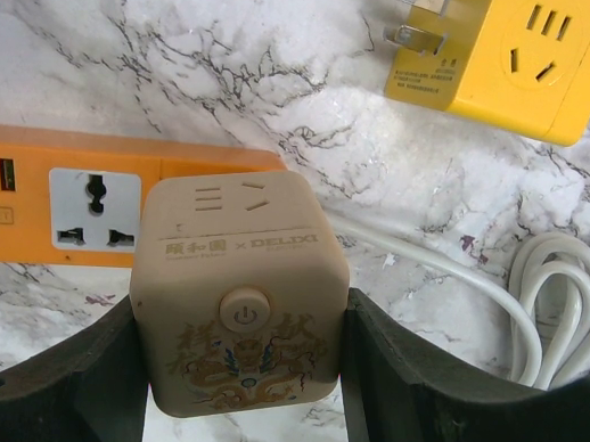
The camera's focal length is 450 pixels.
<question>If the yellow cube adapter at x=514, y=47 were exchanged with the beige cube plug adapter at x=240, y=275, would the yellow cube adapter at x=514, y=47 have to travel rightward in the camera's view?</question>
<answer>No.</answer>
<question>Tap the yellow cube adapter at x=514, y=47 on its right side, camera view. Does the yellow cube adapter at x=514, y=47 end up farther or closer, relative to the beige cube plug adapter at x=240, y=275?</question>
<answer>Closer.</answer>
